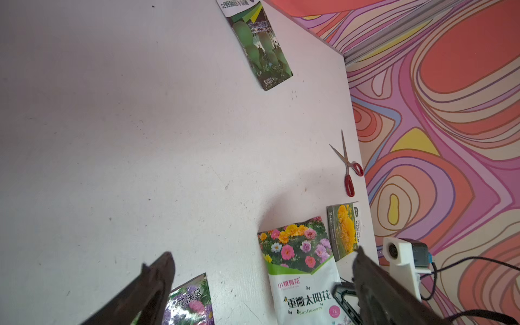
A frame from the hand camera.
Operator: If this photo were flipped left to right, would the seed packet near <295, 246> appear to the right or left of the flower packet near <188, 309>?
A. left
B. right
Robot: A
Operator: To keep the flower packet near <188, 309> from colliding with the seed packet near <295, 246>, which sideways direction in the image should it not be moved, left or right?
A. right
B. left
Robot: A
